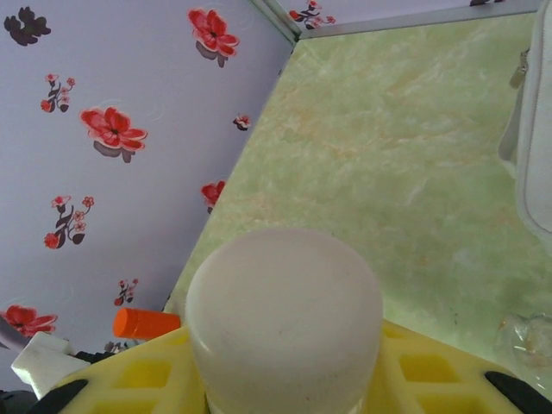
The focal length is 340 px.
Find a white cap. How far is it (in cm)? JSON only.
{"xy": [285, 306], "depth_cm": 6.3}
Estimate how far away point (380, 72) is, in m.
0.526
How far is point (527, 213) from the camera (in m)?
0.256
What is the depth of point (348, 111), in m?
0.544
